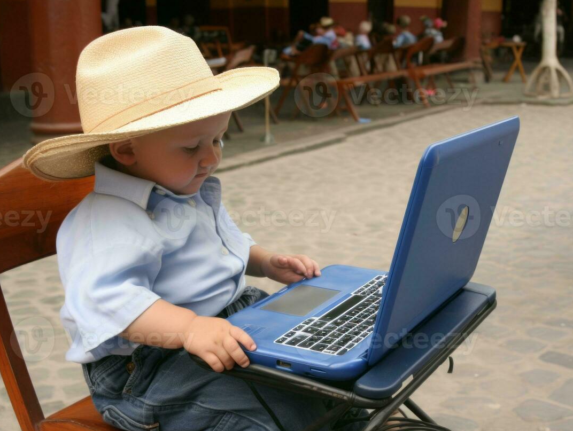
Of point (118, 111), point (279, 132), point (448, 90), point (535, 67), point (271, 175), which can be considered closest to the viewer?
point (118, 111)

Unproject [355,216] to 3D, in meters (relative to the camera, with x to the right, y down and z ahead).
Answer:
(0.50, 0.01, 5.77)

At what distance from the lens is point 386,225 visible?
217 inches

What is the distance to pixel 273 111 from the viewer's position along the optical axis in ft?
35.7

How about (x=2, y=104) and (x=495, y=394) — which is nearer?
(x=495, y=394)

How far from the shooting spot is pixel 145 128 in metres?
1.48

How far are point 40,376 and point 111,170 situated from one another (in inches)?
72.3

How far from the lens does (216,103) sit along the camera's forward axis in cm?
160

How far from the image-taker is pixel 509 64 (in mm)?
20713

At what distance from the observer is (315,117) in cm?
1107

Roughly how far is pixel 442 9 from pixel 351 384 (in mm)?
16134

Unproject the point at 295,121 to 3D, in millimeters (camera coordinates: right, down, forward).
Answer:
(125, -1245, 10680)

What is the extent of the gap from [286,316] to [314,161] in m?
6.49

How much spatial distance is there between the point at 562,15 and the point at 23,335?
2147 centimetres

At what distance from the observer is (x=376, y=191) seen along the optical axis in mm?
6641

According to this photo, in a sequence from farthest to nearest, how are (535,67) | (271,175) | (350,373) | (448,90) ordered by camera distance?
(535,67) > (448,90) > (271,175) > (350,373)

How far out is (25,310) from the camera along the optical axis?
393 centimetres

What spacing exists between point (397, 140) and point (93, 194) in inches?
314

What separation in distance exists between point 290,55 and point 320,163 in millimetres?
3494

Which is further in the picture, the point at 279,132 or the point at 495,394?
the point at 279,132

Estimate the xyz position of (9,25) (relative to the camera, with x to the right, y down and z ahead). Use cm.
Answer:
(-355, -244, 1048)

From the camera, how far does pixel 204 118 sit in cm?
154
